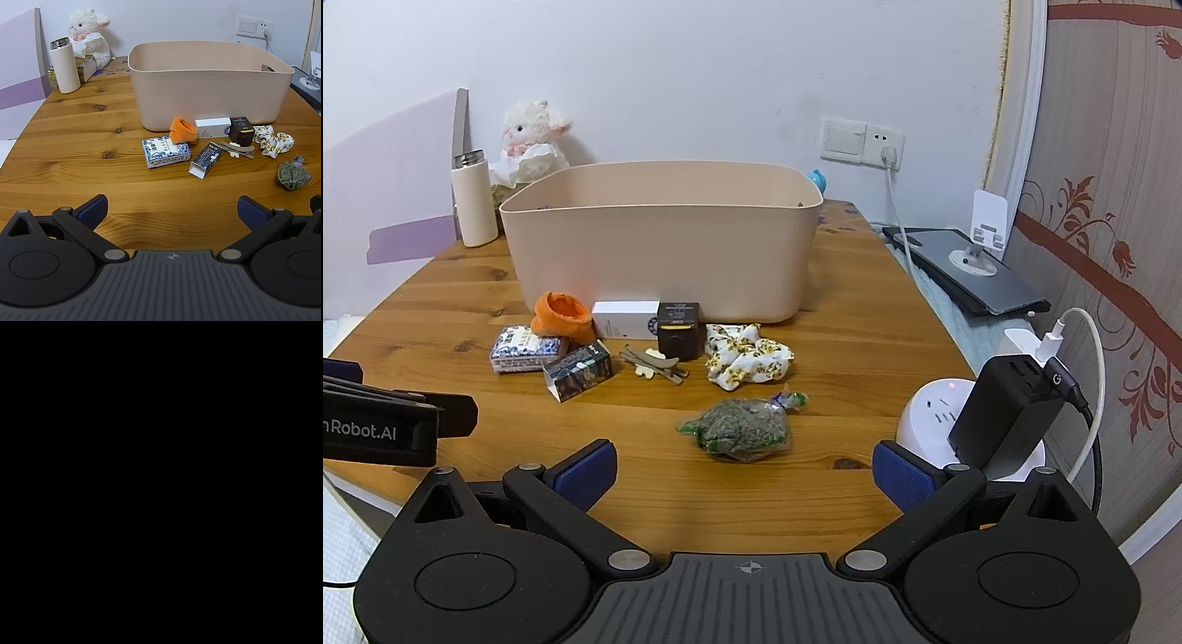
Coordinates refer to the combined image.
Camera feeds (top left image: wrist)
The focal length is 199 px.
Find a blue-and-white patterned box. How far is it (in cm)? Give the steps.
Pixel: (165, 151)
Edge pixels: (144, 154), (188, 146)
Apparent size = √((188 - 144)² + (154 - 146)²) = 45 px
Actual size ≈ 6.5 cm
Distance = focal length · actual size / apparent size = 199 · 6.5 / 45 = 28.7 cm
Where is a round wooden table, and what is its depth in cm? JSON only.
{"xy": [72, 146], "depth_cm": 32.8}
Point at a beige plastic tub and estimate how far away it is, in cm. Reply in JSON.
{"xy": [210, 82], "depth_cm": 27.6}
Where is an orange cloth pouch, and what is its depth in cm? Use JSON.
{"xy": [182, 130], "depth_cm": 27.8}
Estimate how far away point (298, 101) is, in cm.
46.2
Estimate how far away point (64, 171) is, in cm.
28.4
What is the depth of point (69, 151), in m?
0.318
